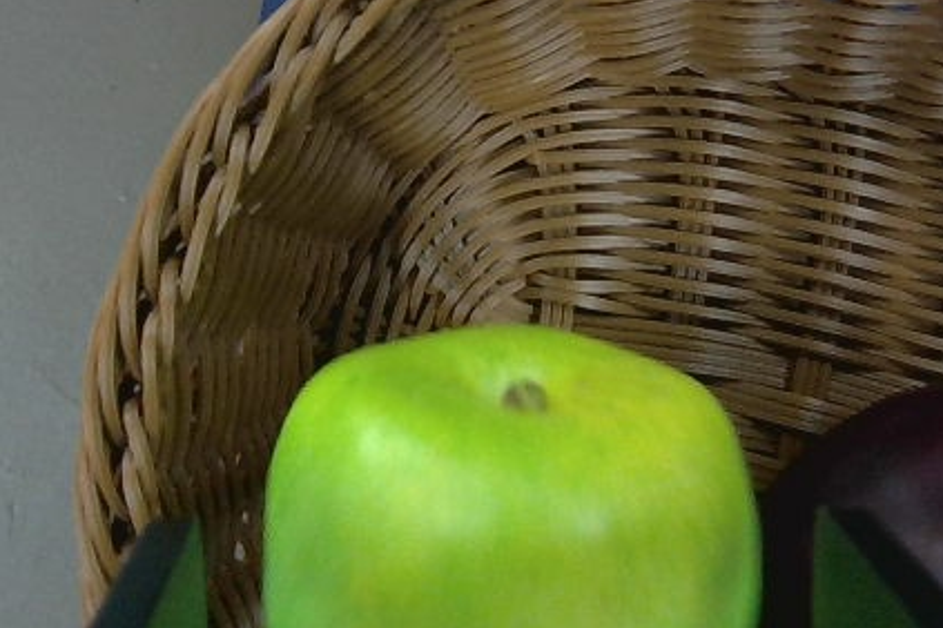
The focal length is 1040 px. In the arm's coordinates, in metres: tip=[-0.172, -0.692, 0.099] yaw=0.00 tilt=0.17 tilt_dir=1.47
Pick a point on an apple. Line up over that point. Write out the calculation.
Apple: pixel (513, 511)
Where the gripper would land: (502, 539)
Gap right in the image ≈ 0.002 m
Gap up in the image ≈ 0.006 m
Image right, in the arm's axes = (cos(yaw), sin(yaw)) = (cos(0.00), sin(0.00)) = (1.000, 0.000)
Image up, in the arm's axes = (-sin(yaw), cos(yaw)) = (0.000, 1.000)
Move = gap right * image right + gap up * image up = 0.002 * (1.000, 0.000) + 0.006 * (0.000, 1.000) = (0.002, 0.006) m
New position = tip + move = (-0.172, -0.692) + (0.002, 0.006) = (-0.170, -0.686) m
Distance to move = sqrt(0.002^2 + 0.006^2) = 0.006 m
Lined up to begin with (within 0.02 m)? 0.006 < 0.02, so yes
